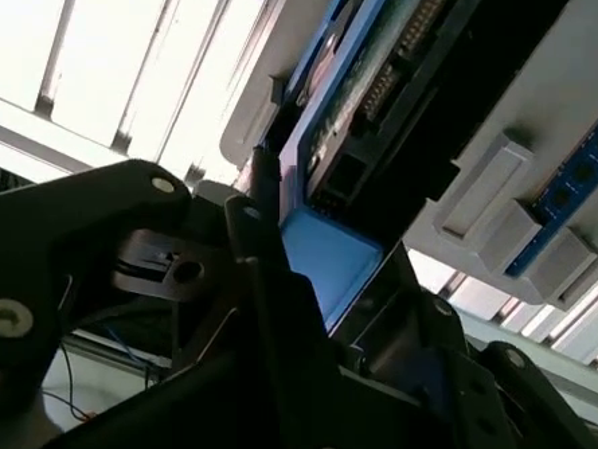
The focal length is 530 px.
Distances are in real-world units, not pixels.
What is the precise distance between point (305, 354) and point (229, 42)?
19.5cm

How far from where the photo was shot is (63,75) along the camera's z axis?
0.247 m

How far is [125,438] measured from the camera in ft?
0.203

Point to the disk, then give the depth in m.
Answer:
(389, 51), 0.105 m

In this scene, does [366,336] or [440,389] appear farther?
[366,336]

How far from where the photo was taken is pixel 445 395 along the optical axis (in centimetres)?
8.8

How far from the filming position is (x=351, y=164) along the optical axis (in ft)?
0.364

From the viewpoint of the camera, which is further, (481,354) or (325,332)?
(481,354)

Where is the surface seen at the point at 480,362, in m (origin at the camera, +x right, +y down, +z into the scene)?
(0.040, 0.030, 0.118)

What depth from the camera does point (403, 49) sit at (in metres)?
0.102

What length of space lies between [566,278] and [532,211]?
0.127ft

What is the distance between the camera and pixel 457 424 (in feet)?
0.268

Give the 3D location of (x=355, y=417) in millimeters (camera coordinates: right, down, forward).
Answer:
(8, 27, 72)

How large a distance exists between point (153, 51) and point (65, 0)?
4.2 centimetres

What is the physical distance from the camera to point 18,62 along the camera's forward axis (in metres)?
0.243

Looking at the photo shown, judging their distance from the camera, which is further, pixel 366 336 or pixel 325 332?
pixel 366 336

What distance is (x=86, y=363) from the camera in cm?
119.2

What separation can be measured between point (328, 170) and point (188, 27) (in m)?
0.158
